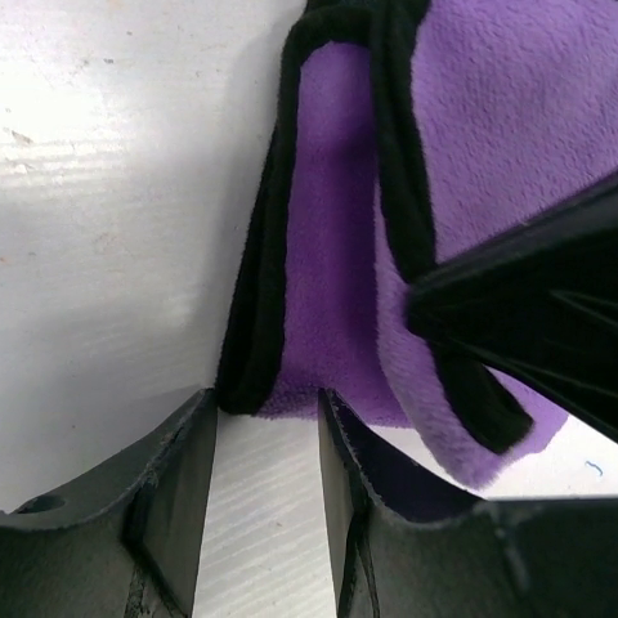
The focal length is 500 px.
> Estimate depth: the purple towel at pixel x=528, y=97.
around 15cm
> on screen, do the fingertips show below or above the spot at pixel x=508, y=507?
above
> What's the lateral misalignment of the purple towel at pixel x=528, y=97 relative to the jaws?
8cm right
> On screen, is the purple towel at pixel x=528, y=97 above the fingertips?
yes
